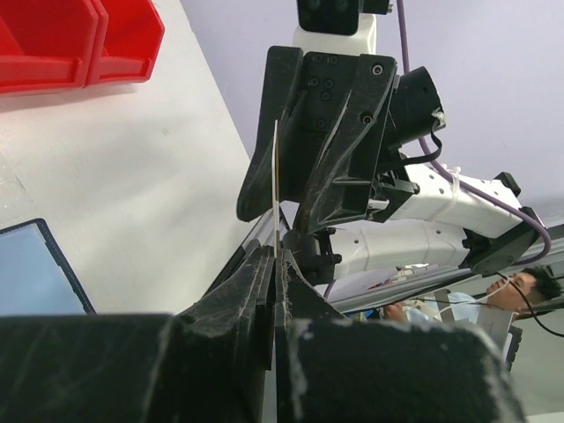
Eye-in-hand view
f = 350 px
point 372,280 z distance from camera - 34 inches
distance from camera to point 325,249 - 19 inches
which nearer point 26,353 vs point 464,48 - point 26,353
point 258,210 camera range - 7 inches
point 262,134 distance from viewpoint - 8 inches
